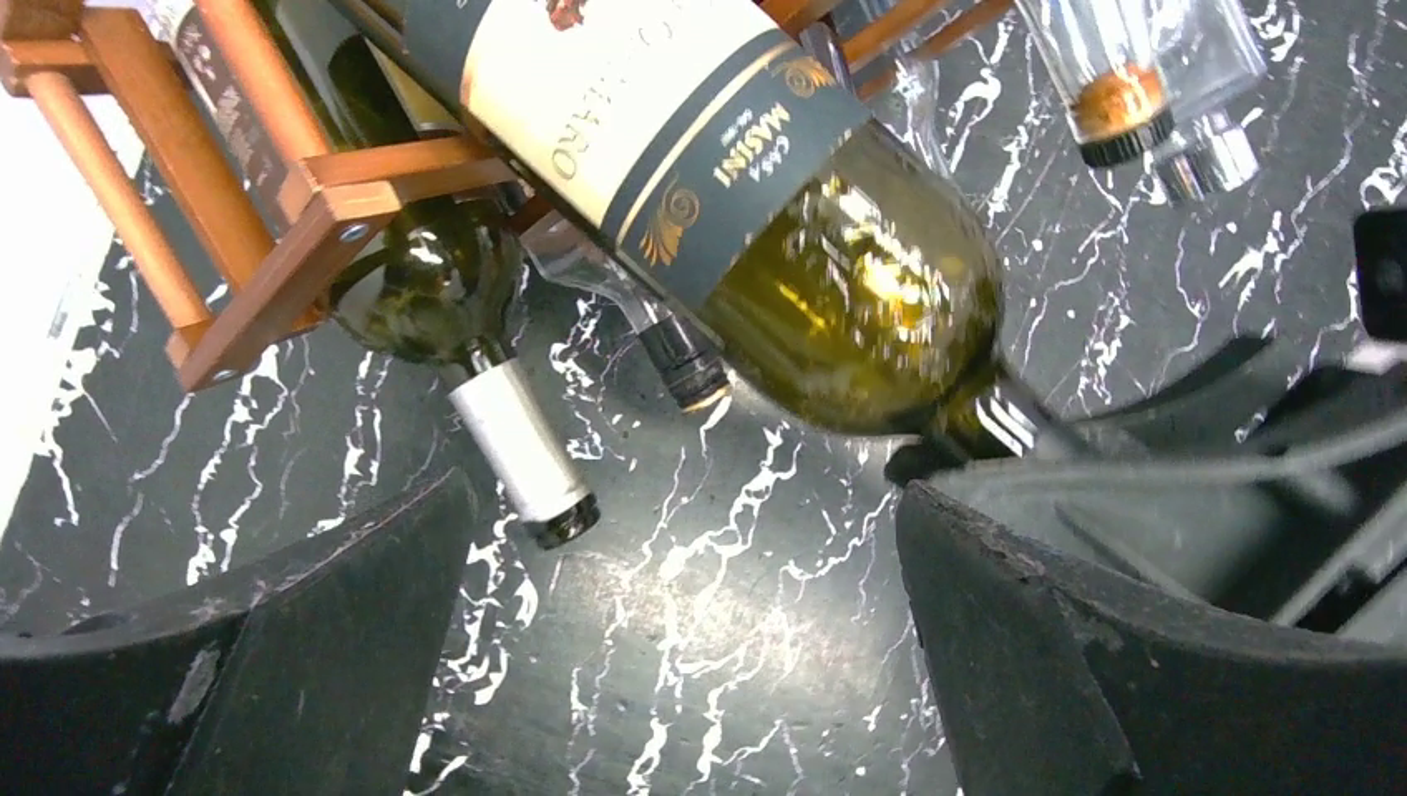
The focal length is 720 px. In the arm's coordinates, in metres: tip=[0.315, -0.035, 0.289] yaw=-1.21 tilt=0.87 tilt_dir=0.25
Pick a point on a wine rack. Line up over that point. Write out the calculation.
Wine rack: at (80, 50)
Going straight down, the gripper lands at: (622, 426)
Error right in the picture ≈ -0.191 m
Error up in the picture ≈ 0.135 m
Picture right, in the arm's axes = (cos(yaw), sin(yaw)) = (cos(-1.21), sin(-1.21)) = (0.353, -0.936)
Picture up, in the arm's axes = (-sin(yaw), cos(yaw)) = (0.936, 0.353)
Move = error right × picture right + error up × picture up = -0.191 × (0.353, -0.936) + 0.135 × (0.936, 0.353) = (0.059, 0.226) m
New position = tip + move = (0.315, -0.035) + (0.059, 0.226) = (0.374, 0.191) m
Length of the move = √(0.059² + 0.226²) = 0.234 m
Already lined up (within 0.02 m)? 0.234 ≥ 0.02, so no
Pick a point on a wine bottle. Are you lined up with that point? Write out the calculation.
Wine bottle: at (657, 106)
Going straight down, the gripper lands at: (622, 426)
Error right in the picture ≈ -0.004 m
Error up in the picture ≈ 0.084 m
Picture right, in the arm's axes = (cos(yaw), sin(yaw)) = (cos(-1.21), sin(-1.21)) = (0.353, -0.936)
Picture up, in the arm's axes = (-sin(yaw), cos(yaw)) = (0.936, 0.353)
Move = error right × picture right + error up × picture up = -0.004 × (0.353, -0.936) + 0.084 × (0.936, 0.353) = (0.077, 0.033) m
New position = tip + move = (0.315, -0.035) + (0.077, 0.033) = (0.392, -0.002) m
Length of the move = √(0.077² + 0.033²) = 0.084 m
Lined up (within 0.02 m)? 0.084 ≥ 0.02, so no
